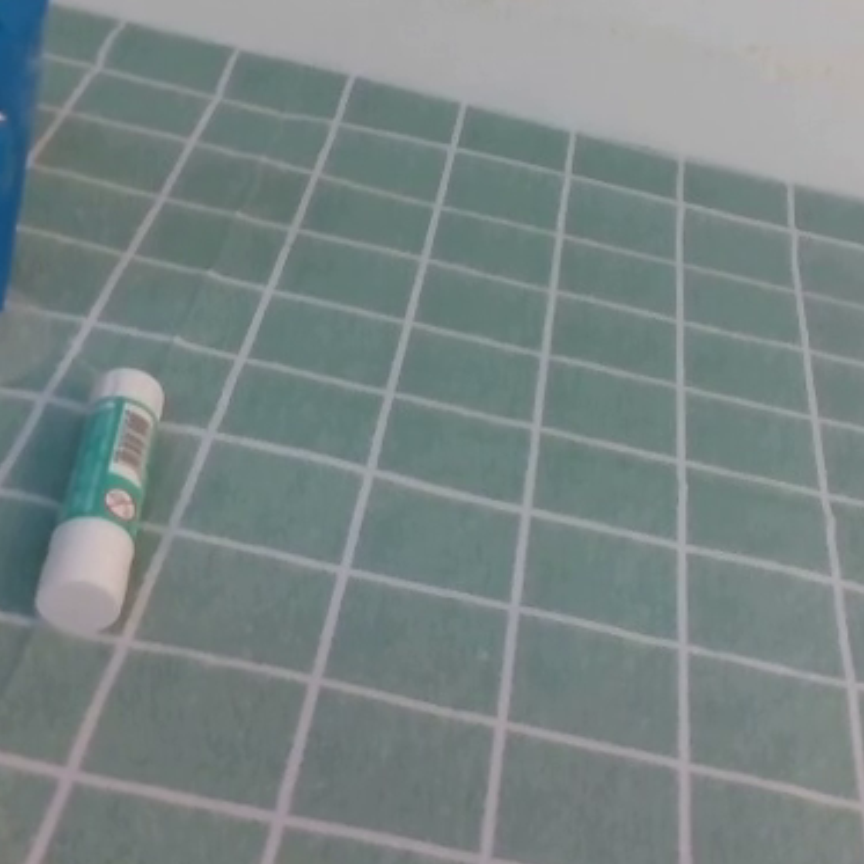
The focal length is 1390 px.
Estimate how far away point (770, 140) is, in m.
0.608
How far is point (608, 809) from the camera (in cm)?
34.8
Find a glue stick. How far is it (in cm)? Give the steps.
Location: (89, 559)
Opposite edges: (69, 492), (140, 510)
Size in pixels = sqrt((140 - 69)**2 + (510 - 492)**2) = 73 px
Actual size ~ 1.8 cm
Depth = focal length * actual size / size in pixels = 1390 * 1.8 / 73 = 34.3 cm
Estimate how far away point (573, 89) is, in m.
0.599
